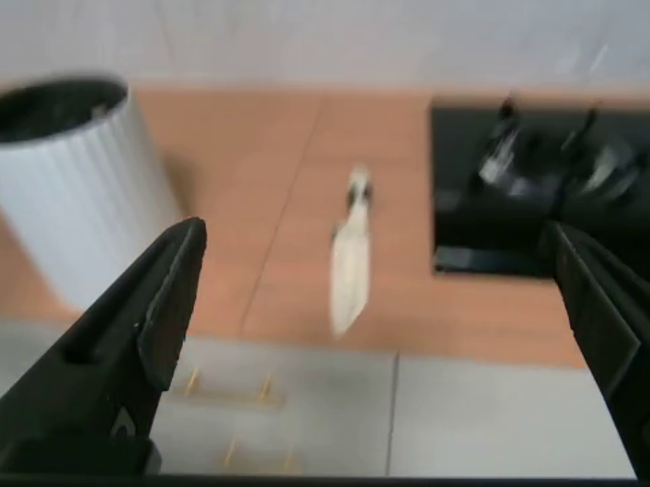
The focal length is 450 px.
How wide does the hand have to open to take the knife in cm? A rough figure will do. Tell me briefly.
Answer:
5 cm, roughly.
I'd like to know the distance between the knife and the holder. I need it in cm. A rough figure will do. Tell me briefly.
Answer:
Looks like 29 cm.
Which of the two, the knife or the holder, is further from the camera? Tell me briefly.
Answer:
The knife.
